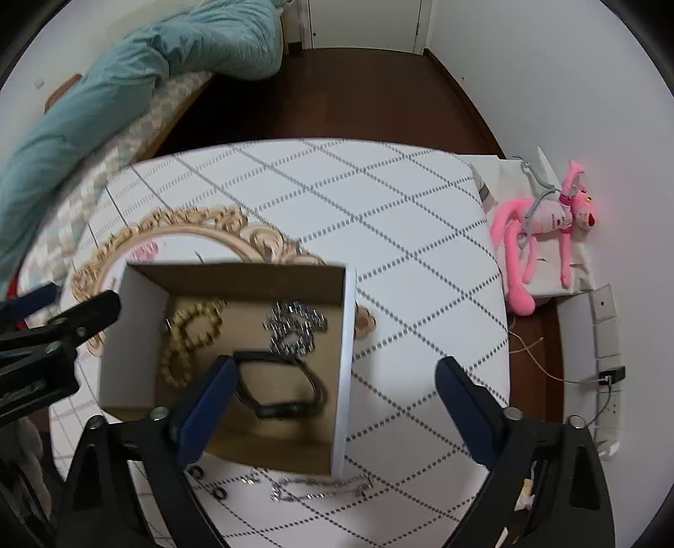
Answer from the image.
Q: From where this photo was taken, how far away is point x=430, y=81 in millimetres? Format: JSON
A: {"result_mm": 1142}
Q: I need to know: is point x=380, y=423 nearer the camera than point x=391, y=268 is? Format: JSON
A: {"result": true}
Q: What depth does the camera see point x=444, y=413 at in millimetres? Format: JSON
A: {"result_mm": 181}
